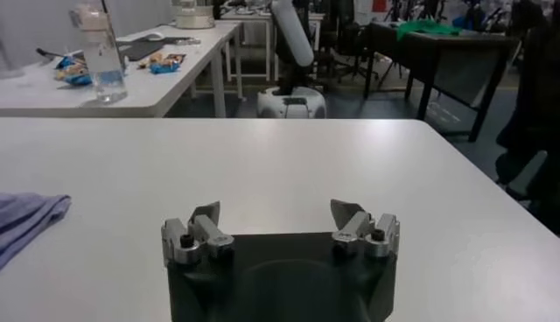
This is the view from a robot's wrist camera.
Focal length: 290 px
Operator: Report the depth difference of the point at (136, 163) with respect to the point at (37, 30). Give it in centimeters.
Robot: -148.3 cm
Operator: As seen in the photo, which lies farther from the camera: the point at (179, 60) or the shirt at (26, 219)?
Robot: the point at (179, 60)
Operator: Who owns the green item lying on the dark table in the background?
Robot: I can't tell from the photo who owns it.
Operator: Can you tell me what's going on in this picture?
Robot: A gripper with two metal-tipped fingers faces a mostly empty white table with a purplish cloth at its left edge, in a room with more tables and equipment behind it.
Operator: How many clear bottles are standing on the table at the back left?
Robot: One bottle
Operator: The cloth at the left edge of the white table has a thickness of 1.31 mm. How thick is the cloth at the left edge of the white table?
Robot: The cloth is 1.31 mm thick.
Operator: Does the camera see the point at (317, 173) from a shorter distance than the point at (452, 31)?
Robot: yes
